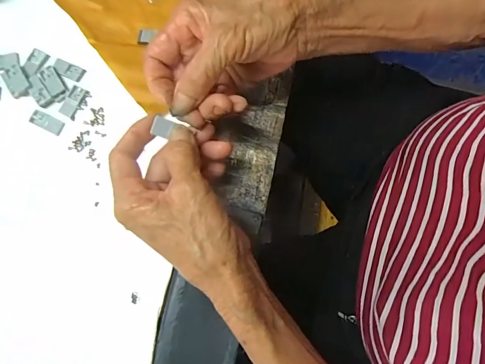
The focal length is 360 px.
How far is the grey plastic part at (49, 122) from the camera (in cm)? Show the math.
Opposite edges: (32, 114), (62, 130)
True size ≈ 2.9 cm
Size in the image = √((62 − 32)² + (130 − 114)²) = 34 px
Distance from the camera = focal length × true size ÷ size in the image = 360 × 2.9 ÷ 34 = 30.7 cm
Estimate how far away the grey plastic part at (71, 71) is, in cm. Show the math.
Opposite edges: (53, 64), (82, 76)
True size ≈ 2.8 cm
Size in the image = √((82 − 53)² + (76 − 64)²) = 31 px
Distance from the camera = focal length × true size ÷ size in the image = 360 × 2.8 ÷ 31 = 32.5 cm
